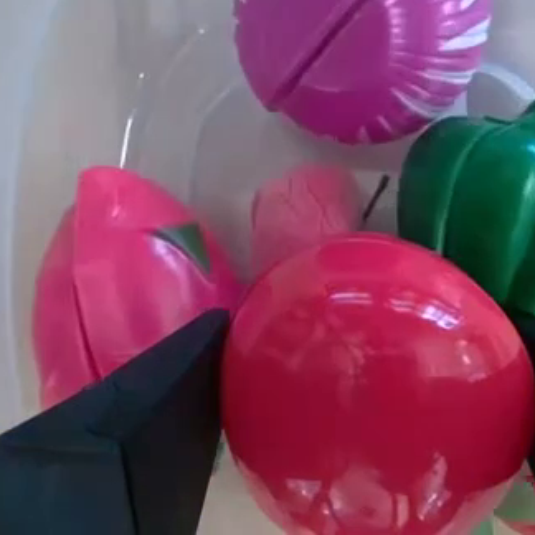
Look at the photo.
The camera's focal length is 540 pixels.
Shifting my gaze from the green toy bell pepper located at [532, 207] to the shiny round red toy tomato located at [375, 377] in this shot, do my eyes move left or right? left
Were the shiny round red toy tomato located at [375, 377] exchanged with an item placed at the very middle of the picture, in which direction, right or left, would the item be carried? right
Along the image's horizontal, which way should someone push the green toy bell pepper located at [532, 207] to move it toward the magenta-pink ribbed toy vegetable located at [359, 30], right or left? left
